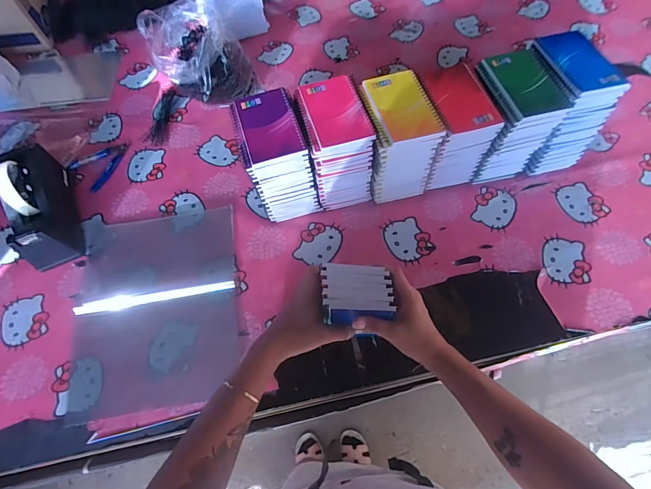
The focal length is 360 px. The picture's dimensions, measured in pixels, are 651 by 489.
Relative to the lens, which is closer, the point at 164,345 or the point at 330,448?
the point at 164,345

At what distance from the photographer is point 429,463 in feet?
4.116

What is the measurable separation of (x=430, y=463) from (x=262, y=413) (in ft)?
3.286

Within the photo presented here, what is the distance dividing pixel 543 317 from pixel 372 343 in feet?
0.878

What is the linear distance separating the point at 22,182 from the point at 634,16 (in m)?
1.357

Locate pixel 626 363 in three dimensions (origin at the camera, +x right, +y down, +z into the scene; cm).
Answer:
(115.3, 45.6, 139.2)

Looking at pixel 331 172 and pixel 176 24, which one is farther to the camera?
pixel 176 24

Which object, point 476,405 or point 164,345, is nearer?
point 476,405

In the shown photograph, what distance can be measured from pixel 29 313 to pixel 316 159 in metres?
0.531

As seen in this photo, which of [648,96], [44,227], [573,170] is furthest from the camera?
[648,96]

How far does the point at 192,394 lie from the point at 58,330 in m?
0.250

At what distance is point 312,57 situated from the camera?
854 millimetres

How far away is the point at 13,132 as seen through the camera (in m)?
0.788

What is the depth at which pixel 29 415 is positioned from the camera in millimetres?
521

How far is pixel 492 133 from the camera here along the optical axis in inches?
21.60

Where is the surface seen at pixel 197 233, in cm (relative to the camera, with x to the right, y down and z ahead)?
(-22.9, -1.9, 65.1)

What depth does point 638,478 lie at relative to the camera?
1.255 metres

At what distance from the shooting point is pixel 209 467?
14.12 inches

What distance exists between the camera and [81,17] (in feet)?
3.009

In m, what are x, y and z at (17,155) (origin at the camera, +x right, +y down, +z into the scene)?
(-0.529, -0.152, 0.625)

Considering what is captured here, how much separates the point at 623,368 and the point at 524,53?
1394mm

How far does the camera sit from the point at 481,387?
0.423m

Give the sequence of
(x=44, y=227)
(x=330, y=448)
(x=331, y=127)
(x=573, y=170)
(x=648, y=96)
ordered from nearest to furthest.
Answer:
1. (x=331, y=127)
2. (x=44, y=227)
3. (x=573, y=170)
4. (x=648, y=96)
5. (x=330, y=448)
